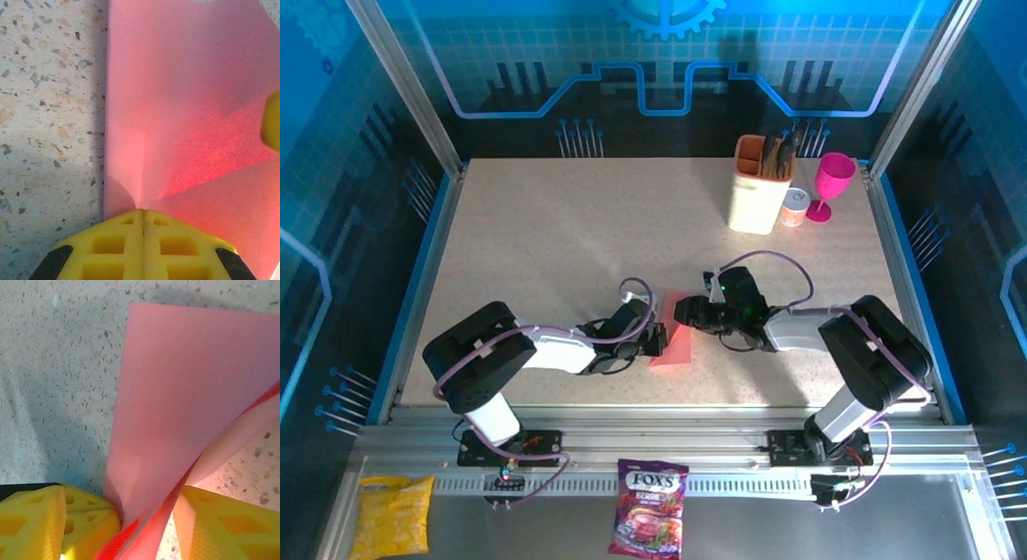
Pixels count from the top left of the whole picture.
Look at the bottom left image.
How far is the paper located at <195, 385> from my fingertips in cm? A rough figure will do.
Around 6 cm
